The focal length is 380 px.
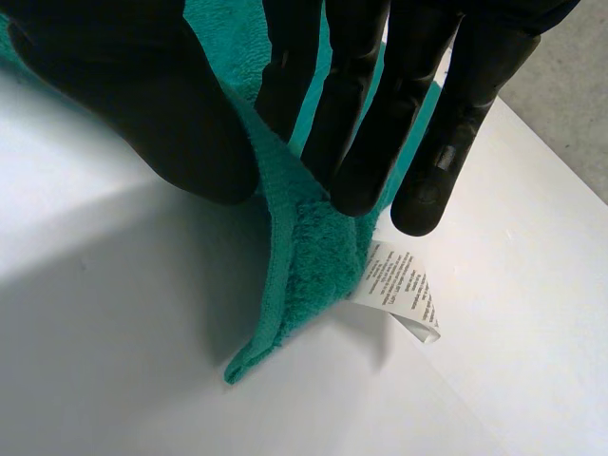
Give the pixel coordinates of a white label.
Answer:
(403, 291)

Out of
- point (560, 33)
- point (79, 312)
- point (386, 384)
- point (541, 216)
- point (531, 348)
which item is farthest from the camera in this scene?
point (560, 33)

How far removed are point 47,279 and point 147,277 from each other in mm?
31

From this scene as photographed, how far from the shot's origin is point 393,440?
0.503ft

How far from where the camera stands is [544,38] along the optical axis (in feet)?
1.770

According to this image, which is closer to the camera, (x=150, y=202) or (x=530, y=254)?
(x=150, y=202)

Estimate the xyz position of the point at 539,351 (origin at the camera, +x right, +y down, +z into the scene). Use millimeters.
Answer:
(156, 83, 243)

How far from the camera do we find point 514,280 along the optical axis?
0.912ft

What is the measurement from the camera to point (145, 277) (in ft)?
0.452

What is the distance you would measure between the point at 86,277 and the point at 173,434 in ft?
0.195

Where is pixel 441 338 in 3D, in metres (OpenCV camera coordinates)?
(0.076, 0.061, 0.201)

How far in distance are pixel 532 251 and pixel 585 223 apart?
0.651 ft

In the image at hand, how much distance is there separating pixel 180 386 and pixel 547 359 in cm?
23.7

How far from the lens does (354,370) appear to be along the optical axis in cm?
16.2

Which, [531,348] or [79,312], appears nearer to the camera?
[79,312]

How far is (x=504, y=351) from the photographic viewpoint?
224 millimetres

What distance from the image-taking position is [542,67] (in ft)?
1.815

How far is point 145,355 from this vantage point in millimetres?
125

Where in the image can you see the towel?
(305, 257)
